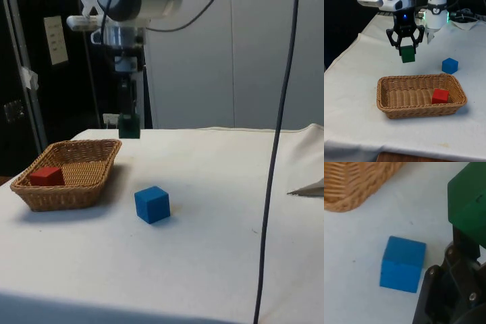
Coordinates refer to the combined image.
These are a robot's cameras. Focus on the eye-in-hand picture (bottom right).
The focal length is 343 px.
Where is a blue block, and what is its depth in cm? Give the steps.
Pixel: (401, 263)
Edge pixels: (397, 289), (407, 239)
Apparent span = sqrt((407 - 397)**2 + (289 - 239)**2) = 51 px
Actual span ~ 6.7 cm
Distance = focal length * actual span / apparent span = 343 * 6.7 / 51 = 45.1 cm
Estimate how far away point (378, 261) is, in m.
0.488
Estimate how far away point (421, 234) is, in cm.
44.8
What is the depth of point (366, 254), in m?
0.480
